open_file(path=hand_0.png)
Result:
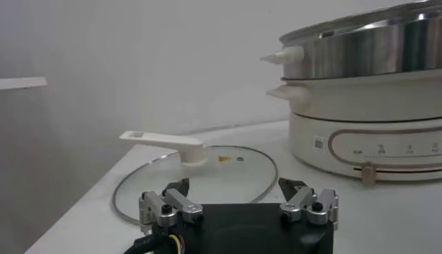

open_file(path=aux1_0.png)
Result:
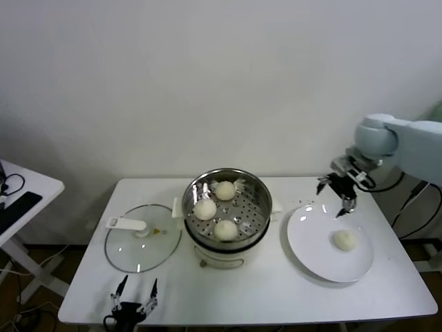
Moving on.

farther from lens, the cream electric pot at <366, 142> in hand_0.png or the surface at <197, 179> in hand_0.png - The surface at <197, 179> in hand_0.png
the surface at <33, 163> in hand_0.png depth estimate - 72 centimetres
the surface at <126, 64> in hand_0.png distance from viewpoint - 67 centimetres
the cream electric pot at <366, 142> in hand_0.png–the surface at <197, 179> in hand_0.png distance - 26 centimetres
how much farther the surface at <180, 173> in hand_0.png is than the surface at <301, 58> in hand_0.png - 10 centimetres
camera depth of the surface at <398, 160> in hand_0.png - 28 centimetres
